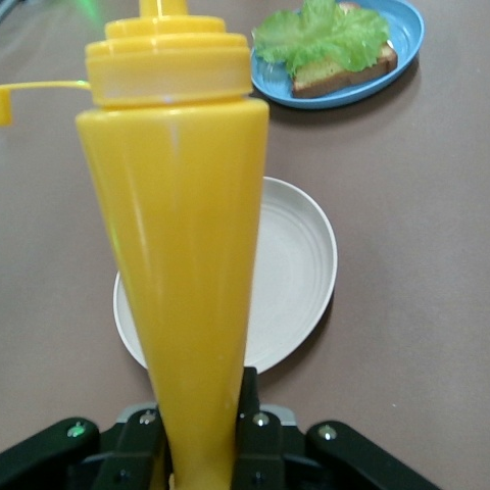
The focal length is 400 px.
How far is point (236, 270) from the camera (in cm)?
9.8
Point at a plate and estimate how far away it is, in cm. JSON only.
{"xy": [295, 271], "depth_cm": 33.2}
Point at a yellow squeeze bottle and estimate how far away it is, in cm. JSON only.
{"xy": [175, 135], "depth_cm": 7.7}
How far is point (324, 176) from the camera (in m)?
0.386
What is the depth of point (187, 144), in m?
0.079
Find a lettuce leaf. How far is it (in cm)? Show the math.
Location: (317, 33)
Edges: (254, 41), (388, 31)
Size in the image = √((388 − 254)² + (41 − 31)²) = 134 px
Physical size ≈ 16.2 cm
Depth = focal length × physical size / size in the image = 400 × 16.2 / 134 = 48.4 cm
